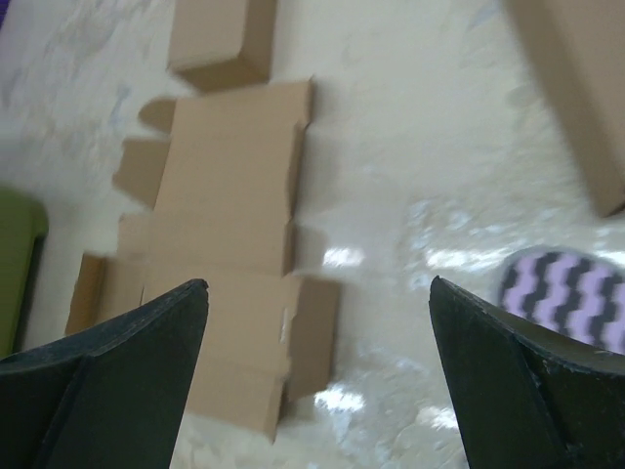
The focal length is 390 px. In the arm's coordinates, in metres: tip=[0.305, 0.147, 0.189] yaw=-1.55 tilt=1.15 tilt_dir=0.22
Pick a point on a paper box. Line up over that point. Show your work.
Paper box: pixel (266, 356)
Where the gripper would land: (408, 309)
Error right in the picture ≈ -0.130 m
Error up in the picture ≈ -0.037 m
Picture right, in the arm's axes = (cos(yaw), sin(yaw)) = (cos(-1.55), sin(-1.55)) = (0.021, -1.000)
Picture up, in the arm's axes = (-sin(yaw), cos(yaw)) = (1.000, 0.021)
Move = error right · picture right + error up · picture up = -0.130 · (0.021, -1.000) + (-0.037) · (1.000, 0.021) = (-0.040, 0.129) m
Target = tip + move = (0.305, 0.147) + (-0.040, 0.129) = (0.265, 0.276) m
Distance to move = √((-0.040)² + 0.129²) = 0.135 m
Already lined up (within 0.02 m)? 0.135 ≥ 0.02, so no
